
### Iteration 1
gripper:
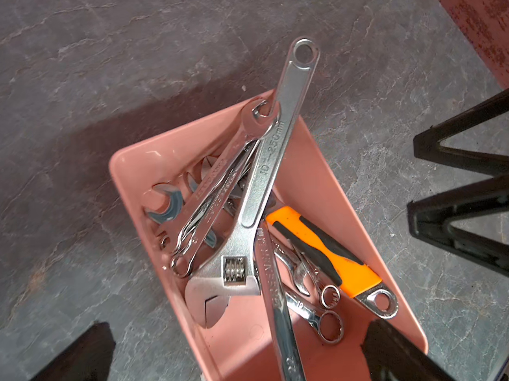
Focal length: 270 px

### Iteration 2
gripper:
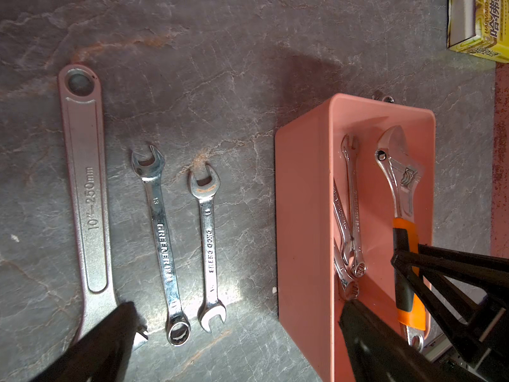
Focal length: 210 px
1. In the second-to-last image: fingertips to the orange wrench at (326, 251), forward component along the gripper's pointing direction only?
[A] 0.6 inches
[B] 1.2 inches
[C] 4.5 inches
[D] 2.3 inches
C
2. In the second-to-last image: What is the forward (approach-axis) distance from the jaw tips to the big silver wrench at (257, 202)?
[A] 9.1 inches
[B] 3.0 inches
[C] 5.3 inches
C
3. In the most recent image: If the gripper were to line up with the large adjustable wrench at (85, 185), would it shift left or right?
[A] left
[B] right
A
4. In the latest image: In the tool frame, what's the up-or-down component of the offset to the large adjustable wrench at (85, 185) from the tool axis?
0.7 inches up
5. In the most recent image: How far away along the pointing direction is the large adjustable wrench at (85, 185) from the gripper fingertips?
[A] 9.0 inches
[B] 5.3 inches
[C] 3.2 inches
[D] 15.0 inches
C
